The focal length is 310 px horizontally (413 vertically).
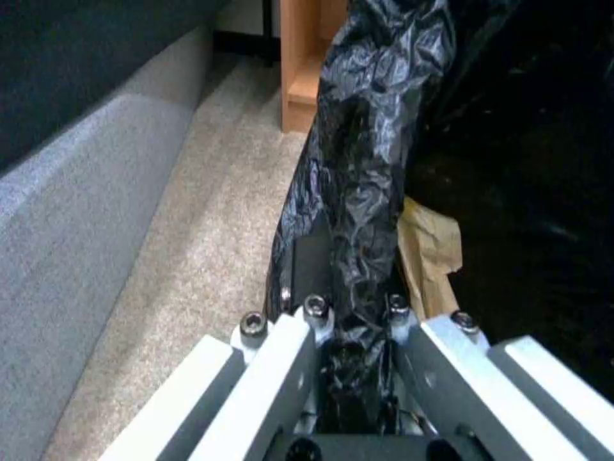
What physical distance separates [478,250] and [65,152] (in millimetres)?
365

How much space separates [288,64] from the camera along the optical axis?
618 millimetres

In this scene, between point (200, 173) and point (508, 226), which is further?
point (200, 173)

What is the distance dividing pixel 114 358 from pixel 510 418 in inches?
15.84

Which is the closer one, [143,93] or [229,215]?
[143,93]

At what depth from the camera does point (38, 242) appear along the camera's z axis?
263 millimetres

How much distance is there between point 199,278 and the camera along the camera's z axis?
0.431 metres

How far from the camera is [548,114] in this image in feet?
0.561

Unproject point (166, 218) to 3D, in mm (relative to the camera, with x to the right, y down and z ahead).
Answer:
(-223, -13, 499)

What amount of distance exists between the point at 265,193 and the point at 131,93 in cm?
23.2

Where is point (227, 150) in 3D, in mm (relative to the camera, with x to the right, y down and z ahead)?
(-158, -118, 627)

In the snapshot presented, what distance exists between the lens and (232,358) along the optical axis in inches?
3.20

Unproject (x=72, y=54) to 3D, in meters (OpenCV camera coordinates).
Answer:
(-0.213, -0.120, 0.282)

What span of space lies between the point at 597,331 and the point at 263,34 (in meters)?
0.906

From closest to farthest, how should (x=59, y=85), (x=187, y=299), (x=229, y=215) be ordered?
1. (x=59, y=85)
2. (x=187, y=299)
3. (x=229, y=215)

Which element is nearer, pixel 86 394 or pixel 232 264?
pixel 86 394

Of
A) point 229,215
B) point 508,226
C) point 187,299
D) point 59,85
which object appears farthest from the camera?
point 229,215

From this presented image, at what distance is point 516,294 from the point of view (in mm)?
225

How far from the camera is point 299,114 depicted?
662mm

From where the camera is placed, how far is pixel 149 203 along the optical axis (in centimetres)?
47.2

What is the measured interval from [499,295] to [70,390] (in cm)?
40.9

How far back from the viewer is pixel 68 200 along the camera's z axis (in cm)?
29.4
